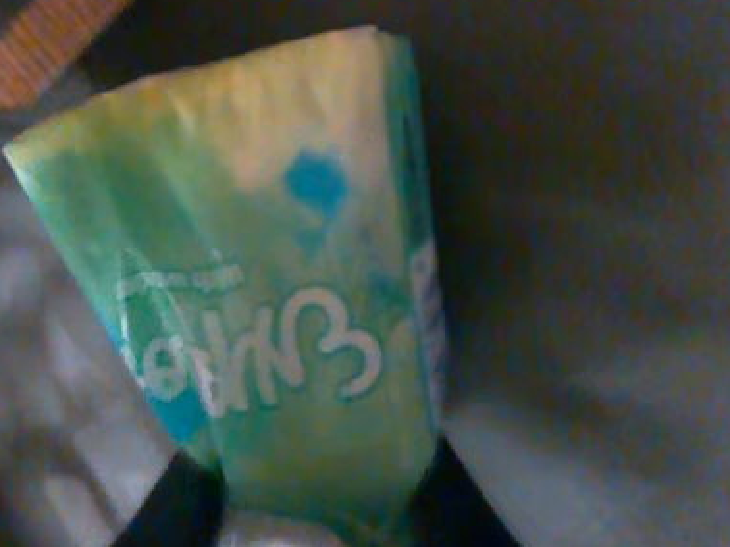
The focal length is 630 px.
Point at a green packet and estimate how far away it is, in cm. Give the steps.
Position in the image: (266, 286)
Edge pixels: (199, 69), (314, 520)
Span in the image = √((314 - 199)² + (520 - 69)²) = 465 px
True span ≈ 5.6 cm
Distance from the camera = focal length · true span / span in the image = 630 · 5.6 / 465 = 7.6 cm
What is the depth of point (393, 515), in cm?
7.5
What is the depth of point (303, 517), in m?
0.076
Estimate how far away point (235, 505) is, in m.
0.077
